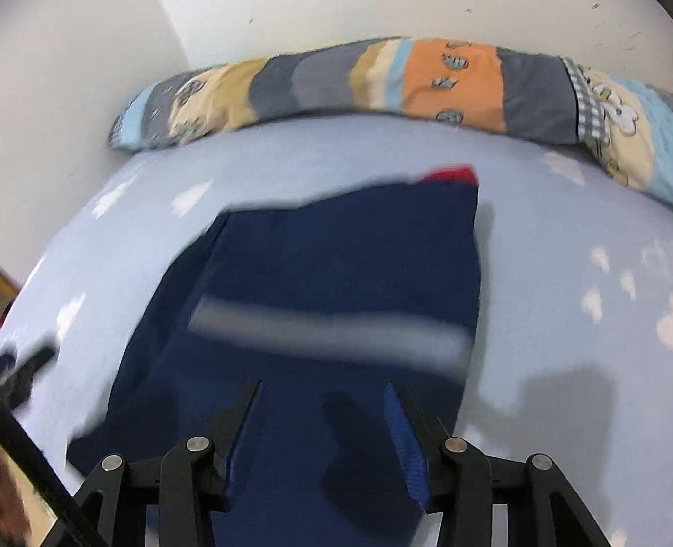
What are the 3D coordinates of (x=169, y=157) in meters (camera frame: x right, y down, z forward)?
(-0.413, -0.304, 0.636)

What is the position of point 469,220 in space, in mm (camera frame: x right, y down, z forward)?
(112, -47, 236)

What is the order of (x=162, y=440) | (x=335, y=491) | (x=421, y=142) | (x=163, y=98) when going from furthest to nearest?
(x=163, y=98), (x=421, y=142), (x=162, y=440), (x=335, y=491)

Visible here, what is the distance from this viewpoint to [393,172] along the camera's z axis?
381mm

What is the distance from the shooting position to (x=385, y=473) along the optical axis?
0.453 feet

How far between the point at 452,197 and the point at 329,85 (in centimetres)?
36.1

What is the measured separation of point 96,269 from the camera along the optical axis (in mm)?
417

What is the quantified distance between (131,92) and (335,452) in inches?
47.03

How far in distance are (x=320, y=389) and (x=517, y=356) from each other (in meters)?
0.156

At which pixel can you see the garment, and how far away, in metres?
(329, 283), 0.225 metres

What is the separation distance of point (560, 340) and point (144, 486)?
0.282 m

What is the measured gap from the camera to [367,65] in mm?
427

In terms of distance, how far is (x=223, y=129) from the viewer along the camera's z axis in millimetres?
618

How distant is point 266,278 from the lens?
24.1 centimetres

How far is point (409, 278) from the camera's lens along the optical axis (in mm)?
211

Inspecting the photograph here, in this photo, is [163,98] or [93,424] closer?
[93,424]

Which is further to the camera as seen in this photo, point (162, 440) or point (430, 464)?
point (162, 440)

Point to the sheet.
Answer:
(599, 313)

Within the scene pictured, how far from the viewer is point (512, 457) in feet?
0.516
